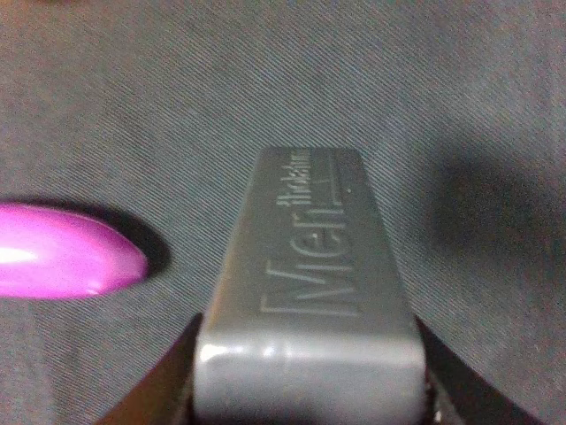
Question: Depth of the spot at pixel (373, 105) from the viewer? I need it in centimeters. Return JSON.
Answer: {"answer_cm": 28.6}

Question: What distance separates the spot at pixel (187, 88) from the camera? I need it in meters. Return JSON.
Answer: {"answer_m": 0.289}

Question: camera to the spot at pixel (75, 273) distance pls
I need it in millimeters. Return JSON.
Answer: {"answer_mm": 278}

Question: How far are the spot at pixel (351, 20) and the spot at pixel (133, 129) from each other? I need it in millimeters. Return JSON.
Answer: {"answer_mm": 131}

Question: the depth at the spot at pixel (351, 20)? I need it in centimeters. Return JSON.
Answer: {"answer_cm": 27.6}

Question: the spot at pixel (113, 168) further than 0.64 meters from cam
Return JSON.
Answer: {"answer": false}

